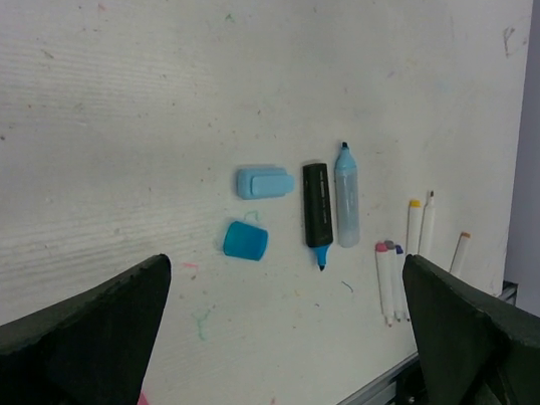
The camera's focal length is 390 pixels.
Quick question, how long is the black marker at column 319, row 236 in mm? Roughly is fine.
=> around 100 millimetres
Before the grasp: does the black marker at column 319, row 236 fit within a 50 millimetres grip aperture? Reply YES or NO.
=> YES
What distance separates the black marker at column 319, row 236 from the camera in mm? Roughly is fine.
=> around 350 millimetres
